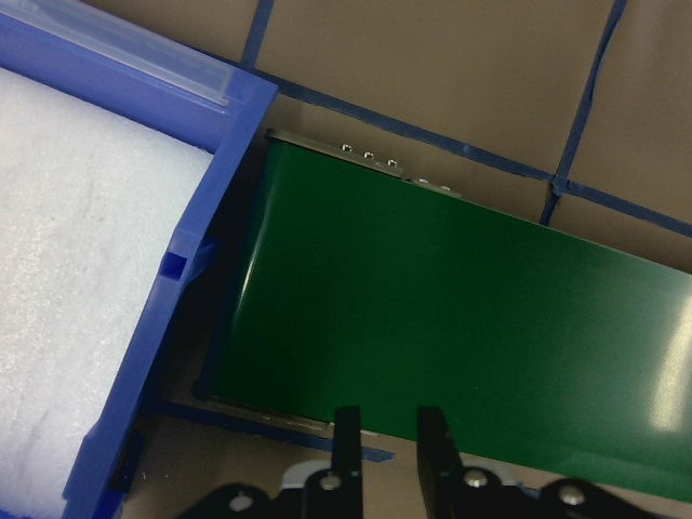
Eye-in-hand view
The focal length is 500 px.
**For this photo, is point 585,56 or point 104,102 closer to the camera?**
Looks like point 104,102.

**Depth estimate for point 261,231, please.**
It's roughly 28.3 centimeters from the lens.

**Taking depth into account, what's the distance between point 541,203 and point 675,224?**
Roughly 11.8 centimeters in a straight line.

